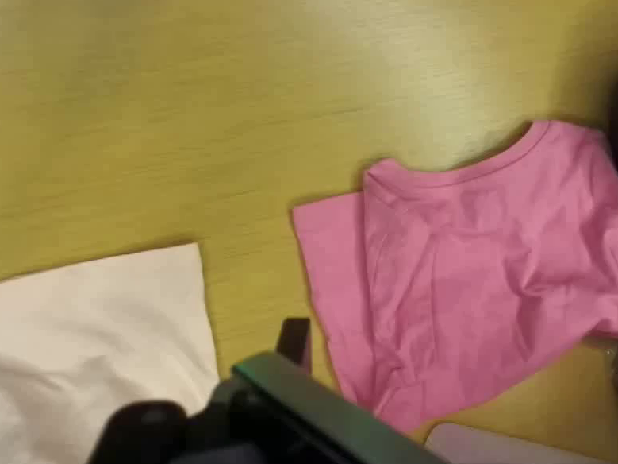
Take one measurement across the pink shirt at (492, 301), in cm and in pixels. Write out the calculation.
Physical size: about 19.2 cm
Edge pixels: (442, 172), (523, 378)
Apparent size = sqrt((523 - 442)^2 + (378 - 172)^2) = 221 px
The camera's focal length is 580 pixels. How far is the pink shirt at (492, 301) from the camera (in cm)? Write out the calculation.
Distance from the camera = focal length * physical size / apparent size = 580 * 19.2 / 221 = 50.4 cm
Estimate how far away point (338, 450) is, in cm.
8.7
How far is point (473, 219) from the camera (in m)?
0.473
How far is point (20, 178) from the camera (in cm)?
38.5
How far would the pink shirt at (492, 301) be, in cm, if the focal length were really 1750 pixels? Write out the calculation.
Distance from the camera = focal length * physical size / apparent size = 1750 * 19.2 / 221 = 152.0 cm
